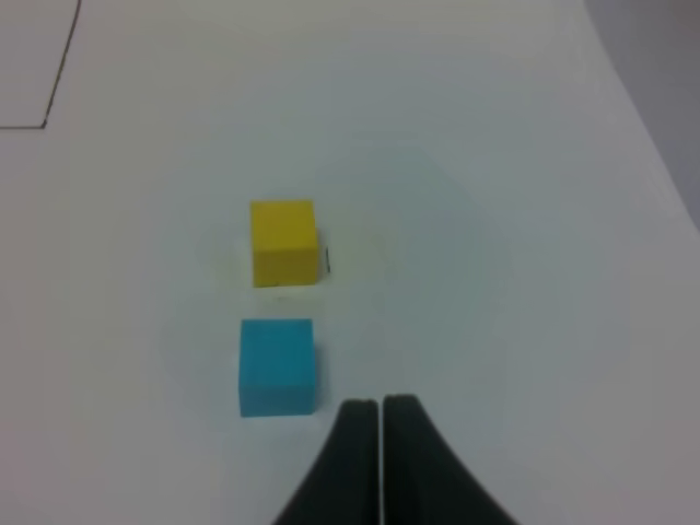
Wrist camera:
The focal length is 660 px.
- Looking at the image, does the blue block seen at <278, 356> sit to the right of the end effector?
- No
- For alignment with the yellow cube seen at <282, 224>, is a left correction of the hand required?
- Yes
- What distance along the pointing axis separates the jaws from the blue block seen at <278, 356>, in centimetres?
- 20.0cm
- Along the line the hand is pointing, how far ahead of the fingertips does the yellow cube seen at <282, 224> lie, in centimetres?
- 27.6cm
